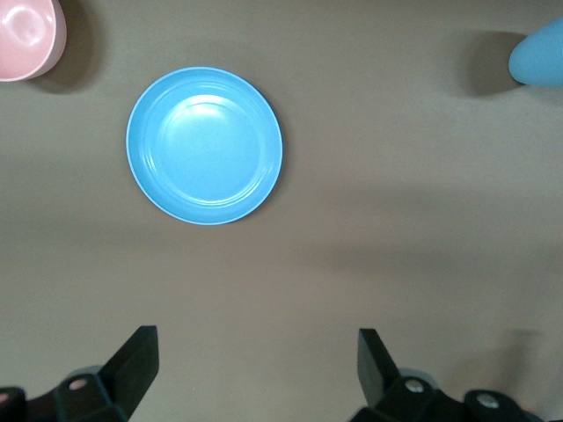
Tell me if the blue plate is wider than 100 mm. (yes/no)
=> Yes
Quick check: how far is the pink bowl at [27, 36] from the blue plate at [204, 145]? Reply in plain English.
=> 245 mm
